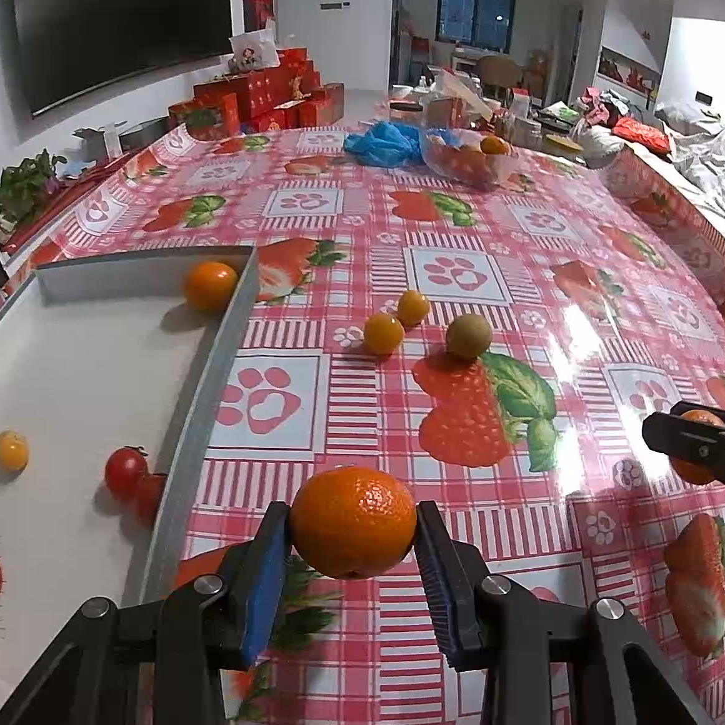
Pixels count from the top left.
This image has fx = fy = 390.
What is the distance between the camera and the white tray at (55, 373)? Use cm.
20.7 cm
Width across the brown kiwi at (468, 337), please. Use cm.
2.7 cm
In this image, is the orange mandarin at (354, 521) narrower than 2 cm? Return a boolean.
False
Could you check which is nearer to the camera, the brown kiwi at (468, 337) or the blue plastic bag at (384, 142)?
The brown kiwi
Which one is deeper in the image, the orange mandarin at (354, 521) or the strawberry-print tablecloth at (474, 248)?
The strawberry-print tablecloth
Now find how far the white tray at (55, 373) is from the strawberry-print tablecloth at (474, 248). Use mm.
340 mm
